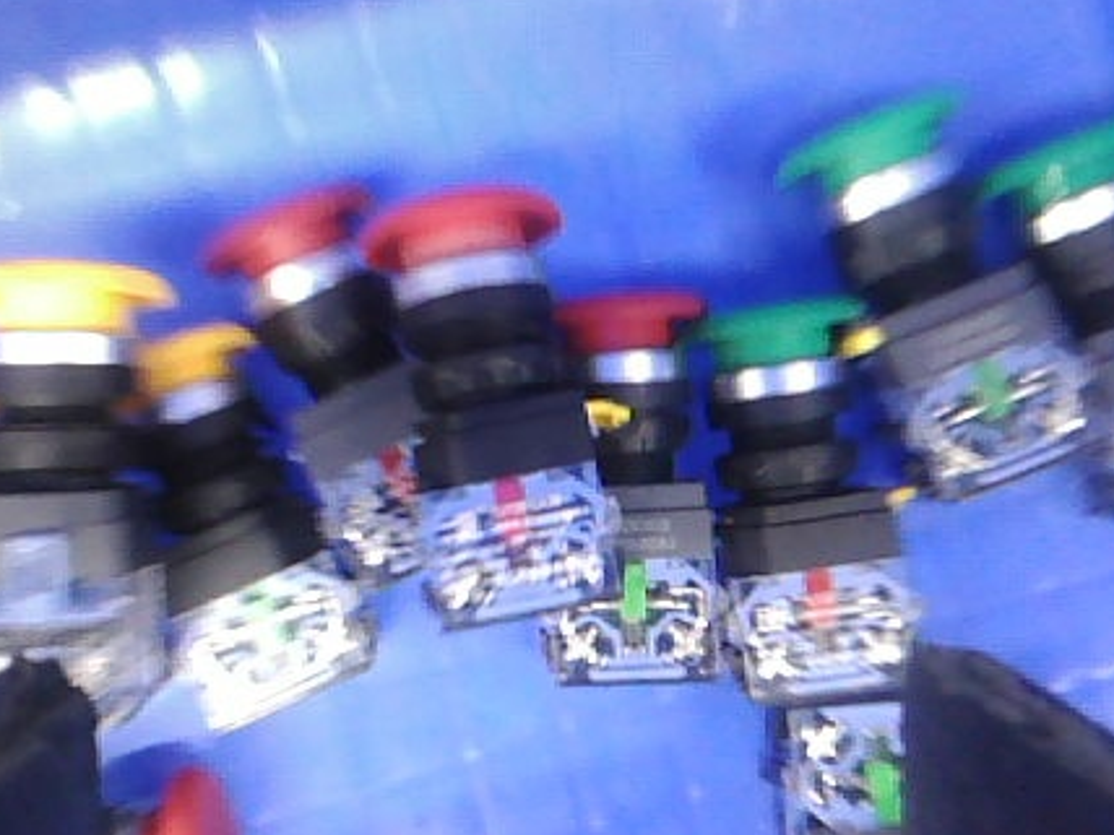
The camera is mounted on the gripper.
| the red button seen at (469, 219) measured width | 1.1 cm |
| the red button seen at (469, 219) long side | 3.5 cm |
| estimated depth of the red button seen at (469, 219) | 23.0 cm |
